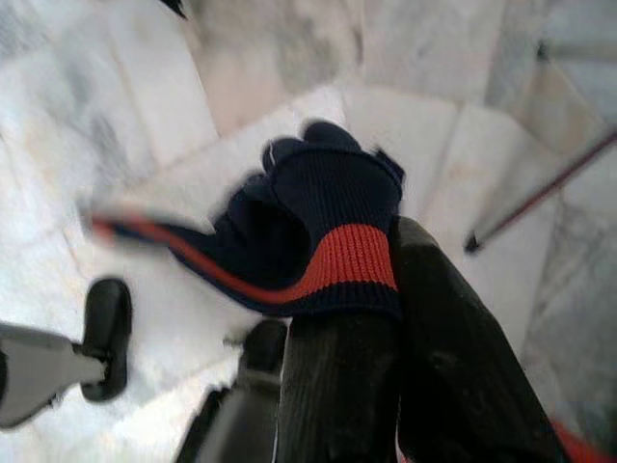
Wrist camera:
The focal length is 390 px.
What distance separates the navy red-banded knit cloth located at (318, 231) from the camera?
It's roughly 7.1 cm from the lens.
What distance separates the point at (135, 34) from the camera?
It's roughly 66.6 cm from the lens.
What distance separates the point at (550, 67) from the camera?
It's roughly 75.7 cm from the lens.
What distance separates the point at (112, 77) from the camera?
It's roughly 65.8 cm from the lens.
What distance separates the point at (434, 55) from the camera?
It's roughly 72.9 cm from the lens.
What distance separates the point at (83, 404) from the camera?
It's roughly 63.0 cm from the lens.
